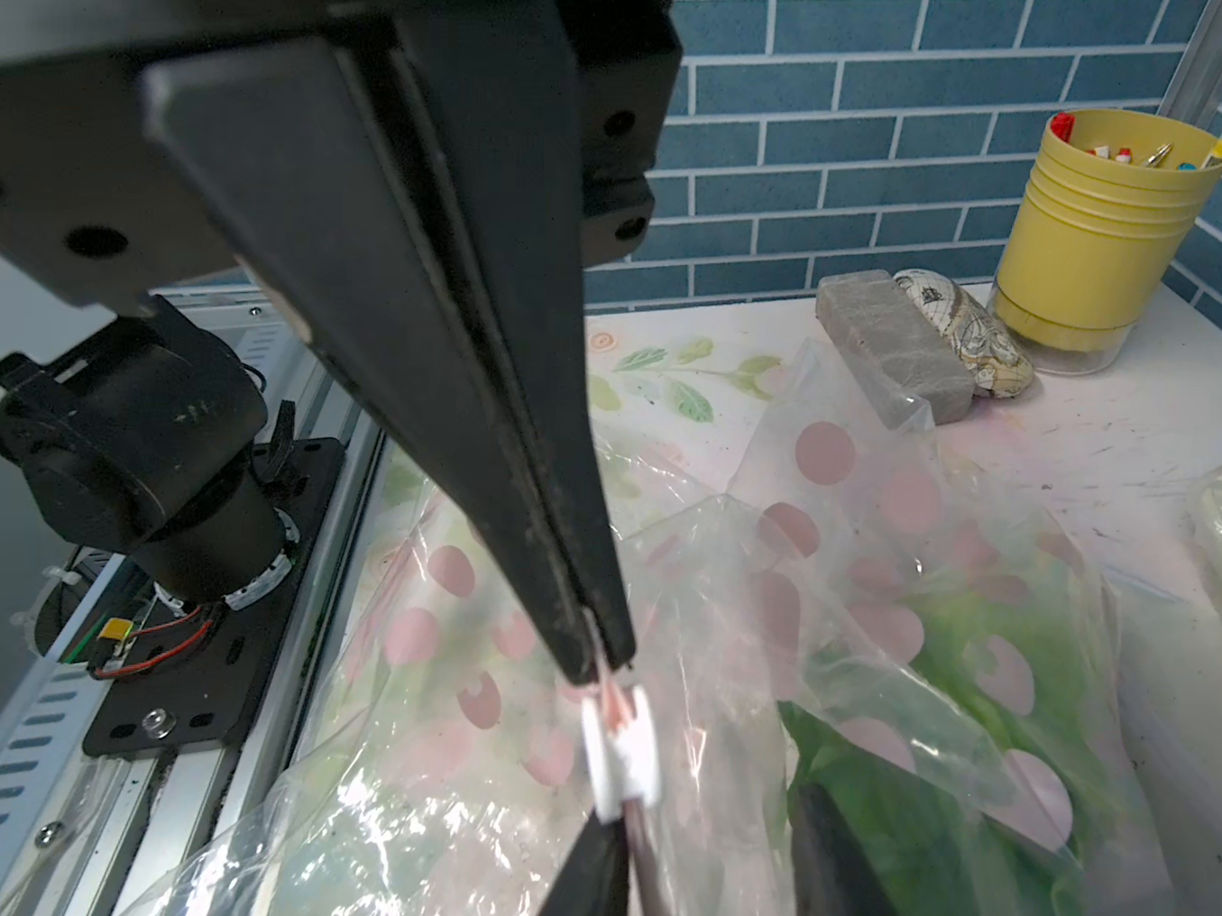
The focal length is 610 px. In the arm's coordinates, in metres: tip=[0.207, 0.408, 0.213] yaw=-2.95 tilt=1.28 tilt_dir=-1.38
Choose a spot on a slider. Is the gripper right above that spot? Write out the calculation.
Slider: pixel (622, 753)
Where the gripper would land: below the picture
Gap right in the picture ≈ -0.012 m
Gap up in the picture ≈ 0.004 m
Picture right, in the arm's axes = (cos(yaw), sin(yaw)) = (cos(-2.95), sin(-2.95)) = (-0.982, -0.190)
Picture up, in the arm's axes = (-sin(yaw), cos(yaw)) = (0.190, -0.982)
Move = gap right · picture right + gap up · picture up = -0.012 · (-0.982, -0.190) + 0.004 · (0.190, -0.982) = (0.013, -0.002) m
New position = tip + move = (0.207, 0.408) + (0.013, -0.002) = (0.220, 0.406) m
Length of the move = √(0.013² + (-0.002)²) = 0.013 m
Lined up (within 0.02 m)? 0.013 < 0.02, so yes
